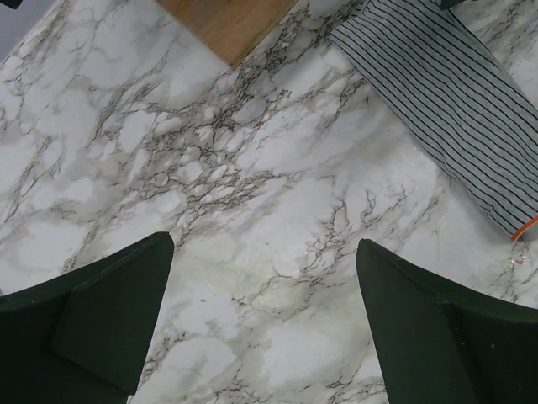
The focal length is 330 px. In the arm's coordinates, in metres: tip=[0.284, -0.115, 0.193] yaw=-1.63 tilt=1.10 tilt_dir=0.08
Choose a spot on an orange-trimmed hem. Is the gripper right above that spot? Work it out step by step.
Orange-trimmed hem: at (514, 237)
Spot straight below the gripper: (313, 262)
Gap right in the image ≈ 0.161 m
Gap up in the image ≈ 0.015 m
Image right, in the arm's axes = (cos(yaw), sin(yaw)) = (cos(-1.63), sin(-1.63)) = (-0.059, -0.998)
Image up, in the arm's axes = (-sin(yaw), cos(yaw)) = (0.998, -0.059)
Move = gap right · image right + gap up · image up = 0.161 · (-0.059, -0.998) + 0.015 · (0.998, -0.059) = (0.005, -0.162) m
Goal = tip + move = (0.284, -0.115) + (0.005, -0.162) = (0.289, -0.277) m
Distance to move = √(0.005² + (-0.162)²) = 0.162 m
Lined up (within 0.02 m)? 0.162 ≥ 0.02, so no
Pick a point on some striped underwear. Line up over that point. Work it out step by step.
Striped underwear: at (464, 108)
Spot straight below the gripper: (313, 262)
Gap right in the image ≈ 0.142 m
Gap up in the image ≈ 0.132 m
Image right, in the arm's axes = (cos(yaw), sin(yaw)) = (cos(-1.63), sin(-1.63)) = (-0.059, -0.998)
Image up, in the arm's axes = (-sin(yaw), cos(yaw)) = (0.998, -0.059)
Move = gap right · image right + gap up · image up = 0.142 · (-0.059, -0.998) + 0.132 · (0.998, -0.059) = (0.123, -0.150) m
Goal = tip + move = (0.284, -0.115) + (0.123, -0.150) = (0.407, -0.265) m
Distance to move = √(0.123² + (-0.150)²) = 0.194 m
Lined up to begin with (within 0.02 m)? 0.194 ≥ 0.02, so no
